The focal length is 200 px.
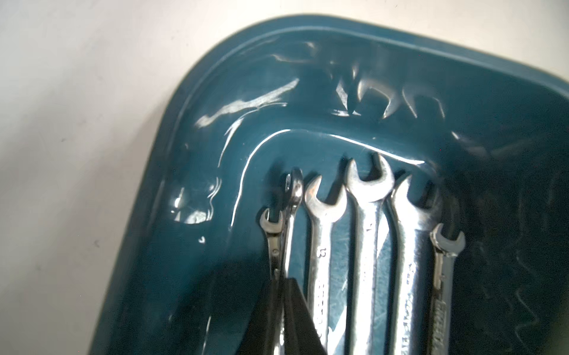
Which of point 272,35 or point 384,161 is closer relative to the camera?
point 272,35

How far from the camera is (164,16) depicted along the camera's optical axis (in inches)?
5.20

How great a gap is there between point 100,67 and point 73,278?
0.119 metres

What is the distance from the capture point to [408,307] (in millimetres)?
116

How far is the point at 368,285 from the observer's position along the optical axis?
0.380 ft

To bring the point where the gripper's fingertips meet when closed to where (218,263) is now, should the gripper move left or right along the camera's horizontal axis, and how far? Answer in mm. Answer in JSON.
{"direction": "left", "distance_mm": 33}

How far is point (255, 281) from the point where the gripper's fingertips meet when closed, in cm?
1.9

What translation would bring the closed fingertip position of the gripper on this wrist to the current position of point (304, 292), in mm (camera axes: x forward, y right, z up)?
(17, 12, -12)

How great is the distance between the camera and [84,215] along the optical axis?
11.5 cm

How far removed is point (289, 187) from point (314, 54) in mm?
62

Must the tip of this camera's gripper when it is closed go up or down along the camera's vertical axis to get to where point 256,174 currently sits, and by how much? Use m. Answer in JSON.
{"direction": "up", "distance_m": 0.051}

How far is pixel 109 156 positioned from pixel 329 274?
146 millimetres

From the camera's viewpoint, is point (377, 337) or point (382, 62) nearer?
point (382, 62)

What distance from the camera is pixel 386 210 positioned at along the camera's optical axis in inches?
4.71

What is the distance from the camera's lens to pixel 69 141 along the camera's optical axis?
119 millimetres

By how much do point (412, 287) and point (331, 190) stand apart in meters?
0.072

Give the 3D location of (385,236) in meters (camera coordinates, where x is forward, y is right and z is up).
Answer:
(0.119, 0.062, -0.035)

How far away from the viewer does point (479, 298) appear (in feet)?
0.354

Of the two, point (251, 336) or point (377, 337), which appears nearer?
point (251, 336)

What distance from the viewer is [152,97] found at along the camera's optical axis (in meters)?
0.125

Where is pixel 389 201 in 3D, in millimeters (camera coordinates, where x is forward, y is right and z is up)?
(119, 64, -15)

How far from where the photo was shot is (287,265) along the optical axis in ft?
0.344

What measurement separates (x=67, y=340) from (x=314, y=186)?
0.155 metres

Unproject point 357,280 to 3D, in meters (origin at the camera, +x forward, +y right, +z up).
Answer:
(0.116, 0.044, -0.058)

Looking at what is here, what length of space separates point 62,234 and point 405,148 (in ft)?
0.662
